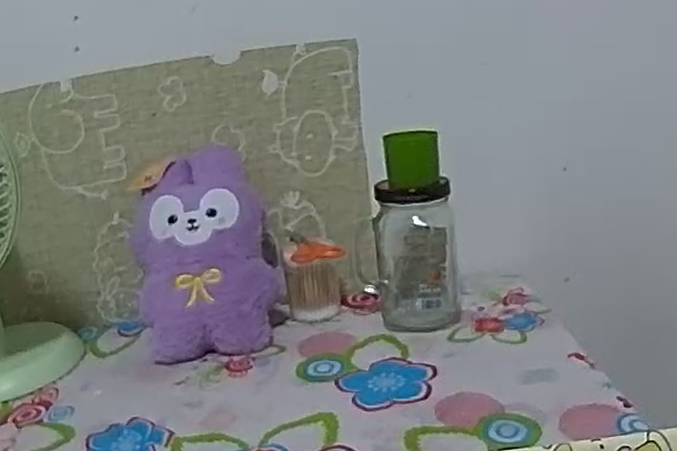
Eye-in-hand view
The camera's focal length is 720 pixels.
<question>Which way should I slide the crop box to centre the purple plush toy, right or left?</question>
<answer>left</answer>
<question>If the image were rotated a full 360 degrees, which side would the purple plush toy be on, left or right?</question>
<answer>left</answer>
